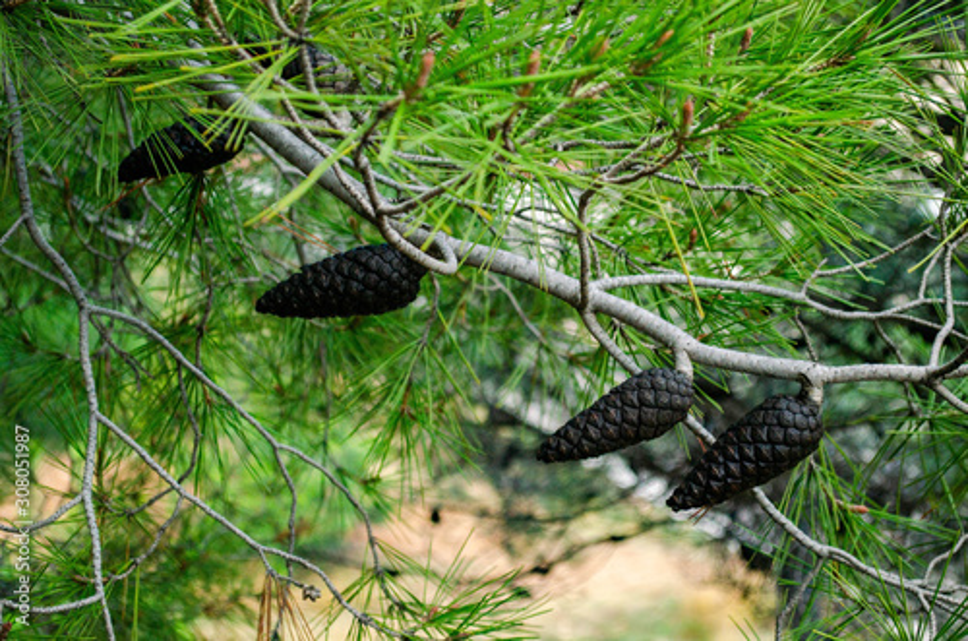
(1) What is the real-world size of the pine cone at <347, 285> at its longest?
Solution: approximately 0.082 metres
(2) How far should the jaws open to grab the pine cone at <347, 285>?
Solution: approximately 0.029 metres
